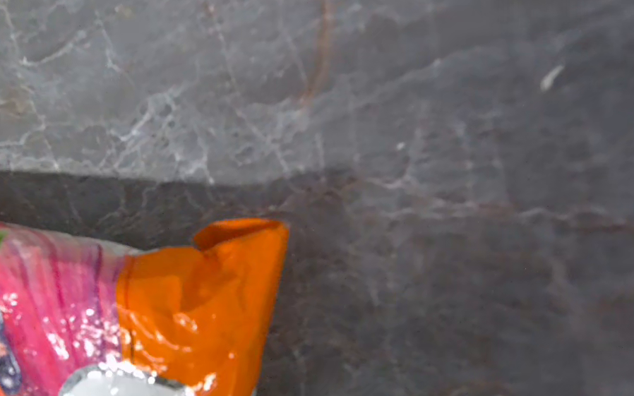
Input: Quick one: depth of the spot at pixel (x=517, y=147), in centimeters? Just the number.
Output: 8.8
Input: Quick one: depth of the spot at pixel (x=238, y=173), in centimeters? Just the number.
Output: 9.3
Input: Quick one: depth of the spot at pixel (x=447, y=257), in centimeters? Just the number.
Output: 9.0
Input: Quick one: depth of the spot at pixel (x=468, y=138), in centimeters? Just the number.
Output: 8.9
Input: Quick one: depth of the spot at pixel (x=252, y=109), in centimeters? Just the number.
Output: 9.2
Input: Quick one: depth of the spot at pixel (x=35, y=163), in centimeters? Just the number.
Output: 9.9
